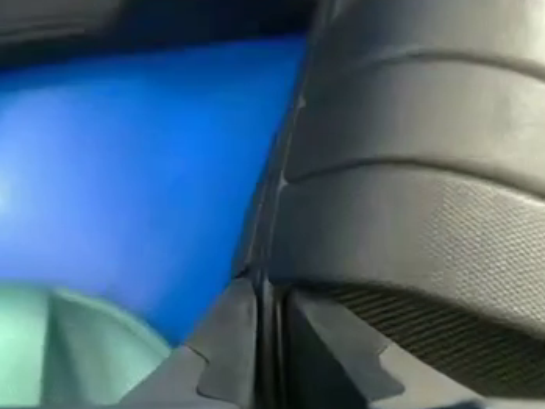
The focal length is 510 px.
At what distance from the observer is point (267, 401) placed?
0.094 metres

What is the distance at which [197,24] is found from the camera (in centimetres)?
23.6

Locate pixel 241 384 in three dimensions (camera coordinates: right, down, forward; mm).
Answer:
(-4, 22, 63)

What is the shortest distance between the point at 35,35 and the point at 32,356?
5.55 inches

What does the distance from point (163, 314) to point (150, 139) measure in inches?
3.06

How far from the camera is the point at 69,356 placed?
0.548ft

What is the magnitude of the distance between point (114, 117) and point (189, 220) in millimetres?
58

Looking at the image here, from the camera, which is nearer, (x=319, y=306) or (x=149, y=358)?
(x=319, y=306)

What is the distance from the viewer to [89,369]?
0.562 ft

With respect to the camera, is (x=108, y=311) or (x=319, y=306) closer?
(x=319, y=306)

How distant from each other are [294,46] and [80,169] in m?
0.124

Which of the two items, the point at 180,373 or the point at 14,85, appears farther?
the point at 14,85

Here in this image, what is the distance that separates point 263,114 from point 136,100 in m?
0.060

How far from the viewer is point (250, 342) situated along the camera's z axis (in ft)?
0.249

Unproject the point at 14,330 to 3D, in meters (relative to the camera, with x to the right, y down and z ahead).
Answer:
(-0.079, 0.039, 0.149)

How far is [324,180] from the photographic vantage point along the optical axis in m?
0.109

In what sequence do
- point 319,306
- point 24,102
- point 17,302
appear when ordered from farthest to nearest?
point 24,102 > point 17,302 > point 319,306

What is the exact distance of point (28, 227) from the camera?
20.6cm

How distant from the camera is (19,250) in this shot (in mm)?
204

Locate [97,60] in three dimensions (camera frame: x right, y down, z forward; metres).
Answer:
(-0.083, -0.068, 0.234)

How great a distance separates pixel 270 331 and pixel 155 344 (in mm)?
101

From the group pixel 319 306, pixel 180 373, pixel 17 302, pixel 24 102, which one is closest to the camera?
pixel 180 373

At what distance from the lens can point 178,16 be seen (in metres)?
0.229
